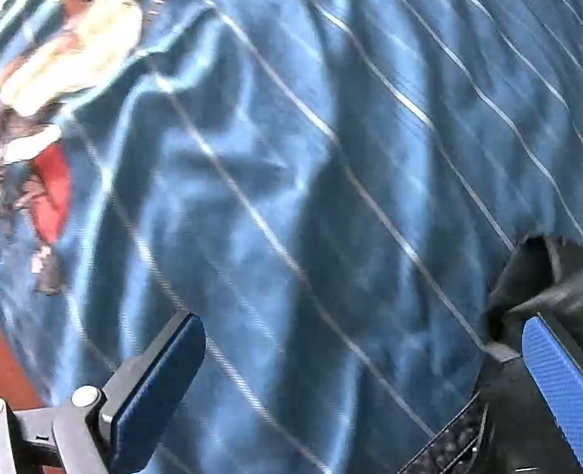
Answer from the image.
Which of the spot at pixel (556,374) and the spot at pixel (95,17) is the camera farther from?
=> spot at pixel (95,17)
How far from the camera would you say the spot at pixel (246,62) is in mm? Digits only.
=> 232
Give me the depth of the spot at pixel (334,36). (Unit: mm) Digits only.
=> 239
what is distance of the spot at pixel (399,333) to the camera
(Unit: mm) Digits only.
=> 224
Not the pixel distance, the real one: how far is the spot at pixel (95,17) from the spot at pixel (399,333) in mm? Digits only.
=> 313
